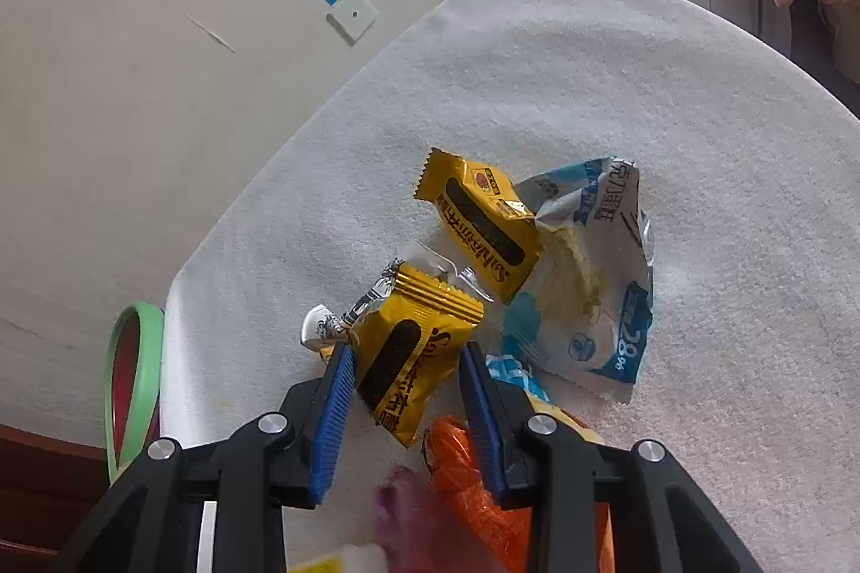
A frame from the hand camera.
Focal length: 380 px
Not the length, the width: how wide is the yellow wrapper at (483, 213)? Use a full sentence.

The yellow wrapper at (483, 213) has a width of 35 mm.

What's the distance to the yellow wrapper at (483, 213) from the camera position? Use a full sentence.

The yellow wrapper at (483, 213) appears at a camera distance of 155 mm.

